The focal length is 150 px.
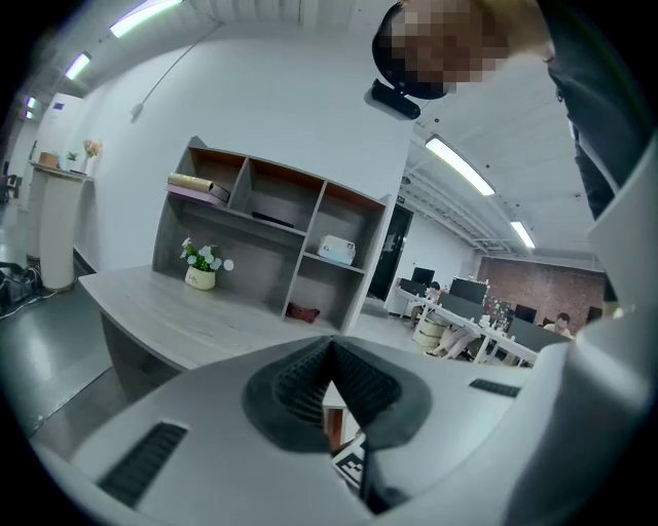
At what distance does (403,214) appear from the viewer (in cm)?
460.9

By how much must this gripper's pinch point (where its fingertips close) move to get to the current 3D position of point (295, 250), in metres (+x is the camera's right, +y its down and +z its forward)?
(-0.201, -0.121, 0.706)

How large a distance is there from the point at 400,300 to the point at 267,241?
477.1 centimetres

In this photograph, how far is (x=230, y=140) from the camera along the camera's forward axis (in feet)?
2.198

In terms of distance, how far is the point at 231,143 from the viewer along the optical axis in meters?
0.674

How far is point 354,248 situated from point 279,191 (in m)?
0.505

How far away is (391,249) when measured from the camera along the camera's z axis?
4712mm

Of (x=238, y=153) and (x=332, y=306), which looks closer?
(x=238, y=153)

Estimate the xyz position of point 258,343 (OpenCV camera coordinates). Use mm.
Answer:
(-258, 287, 480)

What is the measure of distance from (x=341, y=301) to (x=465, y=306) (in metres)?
2.842

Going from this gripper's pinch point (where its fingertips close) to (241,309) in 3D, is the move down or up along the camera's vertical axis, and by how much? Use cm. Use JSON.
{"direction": "down", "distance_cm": 16.8}

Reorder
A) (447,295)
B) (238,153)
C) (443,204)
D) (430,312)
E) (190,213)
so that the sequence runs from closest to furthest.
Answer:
(238,153) < (190,213) < (447,295) < (430,312) < (443,204)

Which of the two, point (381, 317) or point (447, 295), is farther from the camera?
point (381, 317)

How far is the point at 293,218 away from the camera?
31.36 inches

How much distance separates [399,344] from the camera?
2744 millimetres

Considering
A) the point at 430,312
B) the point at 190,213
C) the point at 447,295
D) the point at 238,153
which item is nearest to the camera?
the point at 238,153

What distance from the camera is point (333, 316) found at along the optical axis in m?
0.879

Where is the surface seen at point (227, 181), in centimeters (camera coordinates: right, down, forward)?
(-57.3, -45.0, 70.0)

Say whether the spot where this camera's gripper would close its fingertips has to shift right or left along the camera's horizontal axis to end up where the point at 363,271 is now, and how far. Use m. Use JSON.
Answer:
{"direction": "right", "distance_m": 0.147}

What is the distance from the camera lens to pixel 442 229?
4599 millimetres

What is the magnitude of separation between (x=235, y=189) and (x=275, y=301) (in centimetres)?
60.7

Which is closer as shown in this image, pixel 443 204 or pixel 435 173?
pixel 435 173

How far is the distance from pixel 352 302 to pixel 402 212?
15.665ft

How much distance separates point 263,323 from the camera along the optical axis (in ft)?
2.038

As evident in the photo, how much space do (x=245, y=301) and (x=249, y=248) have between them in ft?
0.939

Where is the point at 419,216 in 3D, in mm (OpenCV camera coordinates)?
(2829, -1490, 4439)

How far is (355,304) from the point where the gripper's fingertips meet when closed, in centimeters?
68.9
